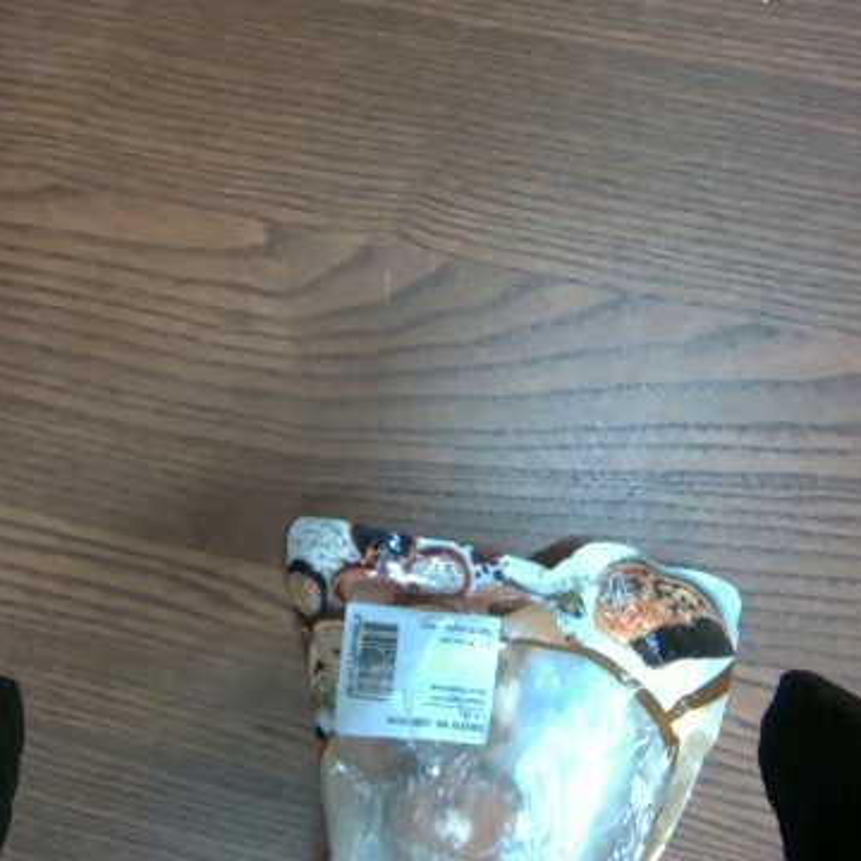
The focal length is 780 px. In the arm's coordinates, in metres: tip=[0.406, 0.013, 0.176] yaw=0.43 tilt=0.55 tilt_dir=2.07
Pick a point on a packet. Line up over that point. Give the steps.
Packet: at (517, 680)
Spot straight below the gripper: (399, 584)
Offset right in the image ≈ 0.038 m
Offset up in the image ≈ -0.030 m
Image right, in the arm's axes = (cos(yaw), sin(yaw)) = (cos(0.43), sin(0.43)) = (0.909, 0.417)
Image up, in the arm's axes = (-sin(yaw), cos(yaw)) = (-0.417, 0.909)
Move = offset right * image right + offset up * image up = 0.038 * (0.909, 0.417) + (-0.030) * (-0.417, 0.909) = (0.047, -0.011) m
Goal = tip + move = (0.406, 0.013) + (0.047, -0.011) = (0.453, 0.002) m
Length of the move = sqrt(0.047^2 + (-0.011)^2) = 0.048 m
Lined up already (within 0.02 m)? 0.048 >= 0.02, so no
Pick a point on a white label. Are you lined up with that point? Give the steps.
White label: at (417, 656)
Spot straight below the gripper: (399, 584)
Offset right in the image ≈ 0.006 m
Offset up in the image ≈ -0.021 m
Image right, in the arm's axes = (cos(yaw), sin(yaw)) = (cos(0.43), sin(0.43)) = (0.909, 0.417)
Image up, in the arm's axes = (-sin(yaw), cos(yaw)) = (-0.417, 0.909)
Move = offset right * image right + offset up * image up = 0.006 * (0.909, 0.417) + (-0.021) * (-0.417, 0.909) = (0.014, -0.017) m
Goal = tip + move = (0.406, 0.013) + (0.014, -0.017) = (0.420, -0.004) m
Length of the move = sqrt(0.014^2 + (-0.017)^2) = 0.022 m
Lined up (within 0.02 m)? 0.022 >= 0.02, so no
